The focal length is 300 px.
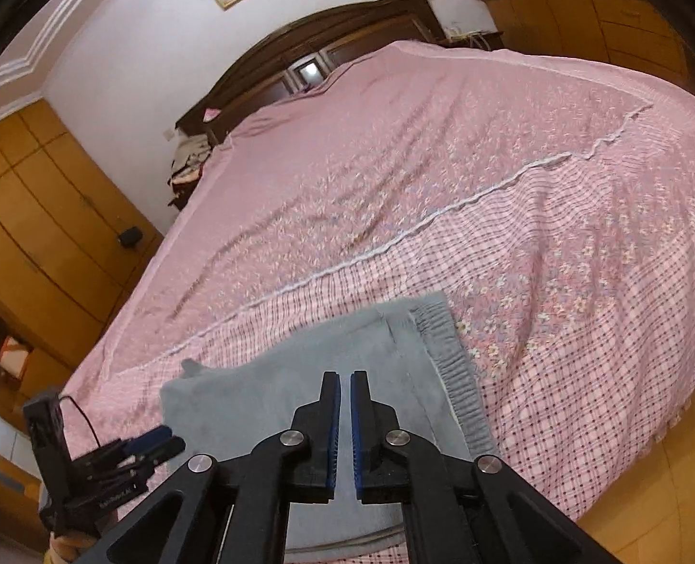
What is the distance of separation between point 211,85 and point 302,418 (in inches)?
96.87

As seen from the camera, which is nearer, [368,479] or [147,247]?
[368,479]

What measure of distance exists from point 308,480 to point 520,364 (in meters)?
0.16

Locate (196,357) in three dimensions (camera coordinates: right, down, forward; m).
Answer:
(-0.192, 0.092, 0.330)

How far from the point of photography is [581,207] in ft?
0.64

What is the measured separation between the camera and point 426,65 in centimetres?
82.6

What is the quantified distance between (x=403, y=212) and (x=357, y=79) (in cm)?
136.0

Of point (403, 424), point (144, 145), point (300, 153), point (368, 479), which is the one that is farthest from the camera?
point (144, 145)

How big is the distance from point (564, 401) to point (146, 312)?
2.272 feet

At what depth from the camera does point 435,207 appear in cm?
27.8

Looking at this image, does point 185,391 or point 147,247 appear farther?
point 147,247

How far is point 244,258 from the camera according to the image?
0.41m

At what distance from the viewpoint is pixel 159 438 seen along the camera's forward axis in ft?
0.70

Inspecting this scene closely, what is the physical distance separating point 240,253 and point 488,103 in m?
0.47

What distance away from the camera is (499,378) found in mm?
161

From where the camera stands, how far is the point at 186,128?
1.88 metres

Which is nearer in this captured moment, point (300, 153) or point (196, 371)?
point (196, 371)

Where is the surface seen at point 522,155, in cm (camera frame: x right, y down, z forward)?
(19.6, -14.6, 26.8)

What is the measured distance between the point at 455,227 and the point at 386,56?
164.0cm

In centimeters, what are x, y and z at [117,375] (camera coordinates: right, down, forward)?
(-45.8, 17.4, 42.9)

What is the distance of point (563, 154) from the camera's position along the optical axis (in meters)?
0.23

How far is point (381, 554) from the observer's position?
120 millimetres

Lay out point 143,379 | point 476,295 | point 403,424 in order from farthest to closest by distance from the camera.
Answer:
point 143,379 → point 476,295 → point 403,424
